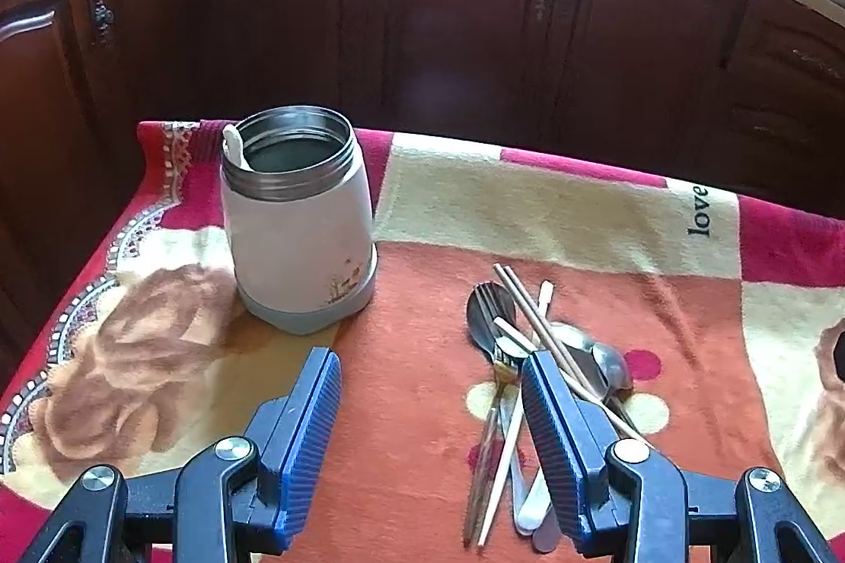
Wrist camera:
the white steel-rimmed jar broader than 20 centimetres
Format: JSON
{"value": false}
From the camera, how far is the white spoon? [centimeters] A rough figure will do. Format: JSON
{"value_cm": 24}
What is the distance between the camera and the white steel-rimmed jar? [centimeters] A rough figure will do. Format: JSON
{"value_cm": 26}
